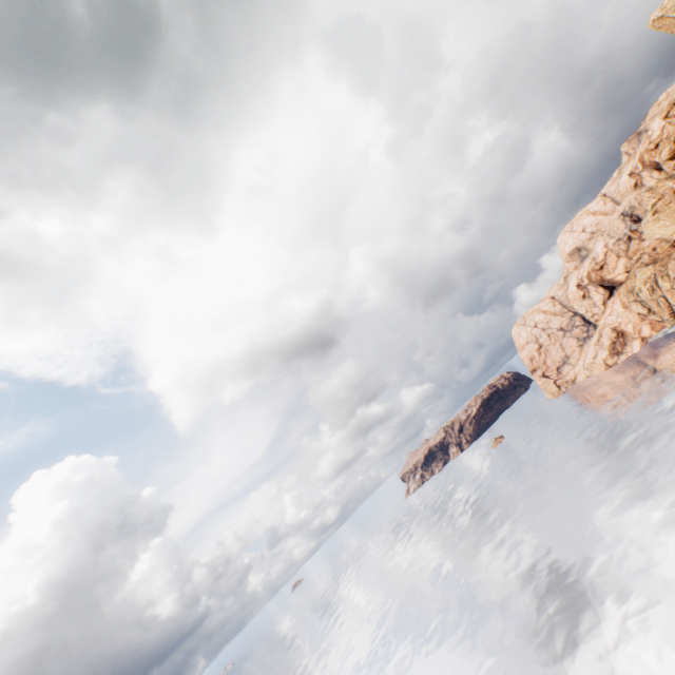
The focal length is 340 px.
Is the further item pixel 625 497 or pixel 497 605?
pixel 497 605

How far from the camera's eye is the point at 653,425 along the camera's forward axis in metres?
58.8

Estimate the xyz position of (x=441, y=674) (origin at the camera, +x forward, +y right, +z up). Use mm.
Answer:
(50875, 15660, -50796)

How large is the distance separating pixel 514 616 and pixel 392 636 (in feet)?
124

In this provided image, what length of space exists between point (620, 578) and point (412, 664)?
132 ft

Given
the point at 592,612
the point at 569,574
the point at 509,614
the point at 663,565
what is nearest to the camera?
the point at 663,565

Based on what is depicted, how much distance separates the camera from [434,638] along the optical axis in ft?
197

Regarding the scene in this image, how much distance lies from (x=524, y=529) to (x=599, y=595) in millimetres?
26858

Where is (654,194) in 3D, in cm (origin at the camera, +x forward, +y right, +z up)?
(7962, 7477, 3372)

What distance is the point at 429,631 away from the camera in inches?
2490

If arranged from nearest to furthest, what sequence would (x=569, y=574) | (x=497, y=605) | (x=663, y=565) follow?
(x=663, y=565) < (x=569, y=574) < (x=497, y=605)

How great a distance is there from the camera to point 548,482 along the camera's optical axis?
239 ft

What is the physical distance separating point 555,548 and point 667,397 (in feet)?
119

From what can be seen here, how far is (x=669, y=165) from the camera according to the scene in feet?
243

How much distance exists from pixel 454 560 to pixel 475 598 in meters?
20.8

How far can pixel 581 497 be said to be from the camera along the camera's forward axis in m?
58.8

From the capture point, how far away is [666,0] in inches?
1828

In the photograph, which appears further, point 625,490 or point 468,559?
point 468,559

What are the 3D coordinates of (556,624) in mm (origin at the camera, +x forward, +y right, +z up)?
(41344, 26809, -35207)

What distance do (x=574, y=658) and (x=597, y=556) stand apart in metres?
13.9

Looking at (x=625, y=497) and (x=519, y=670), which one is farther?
(x=625, y=497)

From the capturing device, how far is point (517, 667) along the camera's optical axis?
40.9 meters

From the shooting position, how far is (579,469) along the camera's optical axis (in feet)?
219
